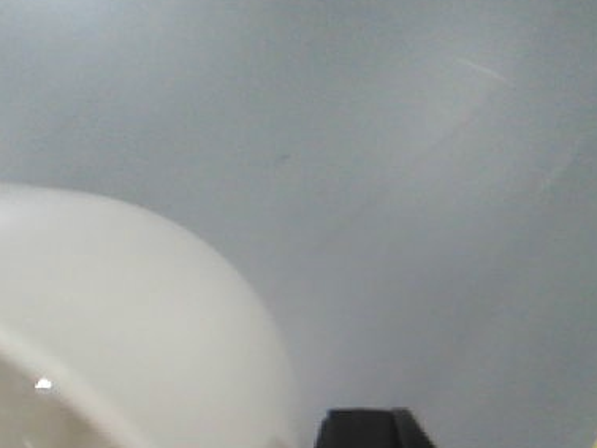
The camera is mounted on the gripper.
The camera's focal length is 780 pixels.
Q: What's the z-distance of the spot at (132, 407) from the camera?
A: I'd say 88 mm.
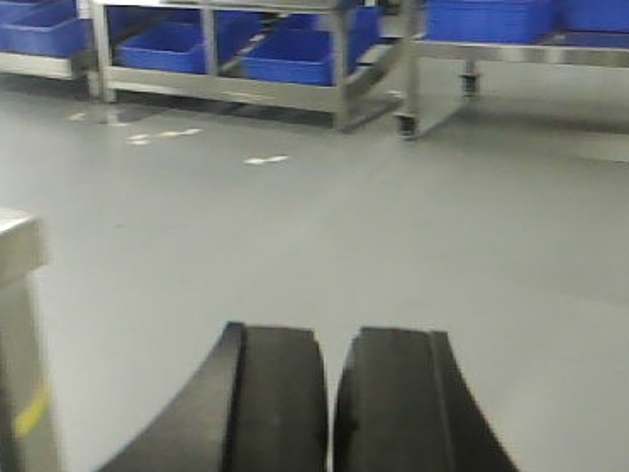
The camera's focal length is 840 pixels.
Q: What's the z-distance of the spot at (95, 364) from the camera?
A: I'd say 1908 mm.
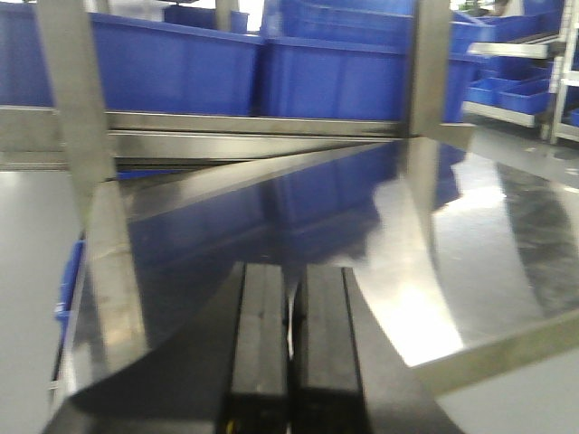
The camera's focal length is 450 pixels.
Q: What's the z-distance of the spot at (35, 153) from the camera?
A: I'd say 703 mm.
